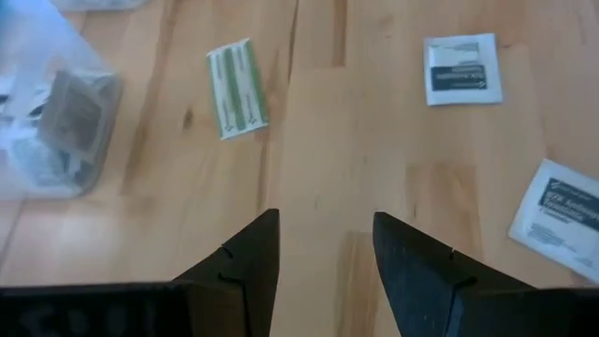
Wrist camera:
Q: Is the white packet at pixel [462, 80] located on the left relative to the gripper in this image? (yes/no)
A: no
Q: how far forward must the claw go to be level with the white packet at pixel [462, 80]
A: 5.0 in
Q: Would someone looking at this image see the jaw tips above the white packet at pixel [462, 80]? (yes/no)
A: no
